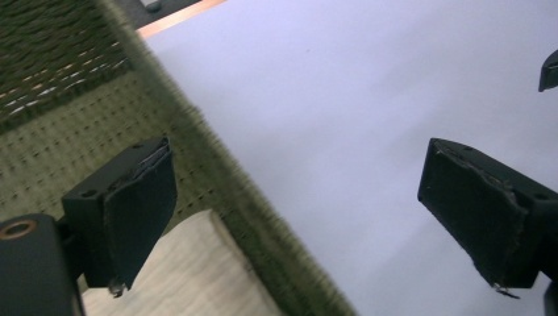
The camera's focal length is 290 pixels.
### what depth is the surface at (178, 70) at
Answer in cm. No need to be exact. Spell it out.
Thirty-one centimetres.

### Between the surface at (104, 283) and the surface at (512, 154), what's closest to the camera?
The surface at (104, 283).

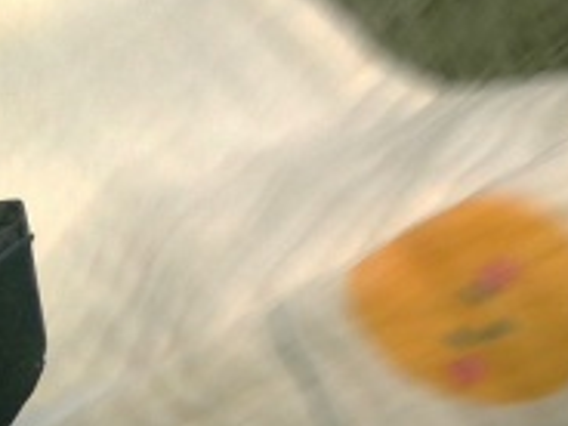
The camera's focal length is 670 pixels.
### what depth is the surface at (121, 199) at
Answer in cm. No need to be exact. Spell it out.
Sixteen centimetres.

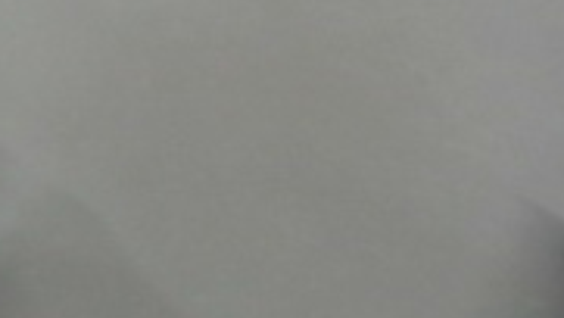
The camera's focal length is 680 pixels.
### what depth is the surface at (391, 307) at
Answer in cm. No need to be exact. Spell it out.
Ten centimetres.

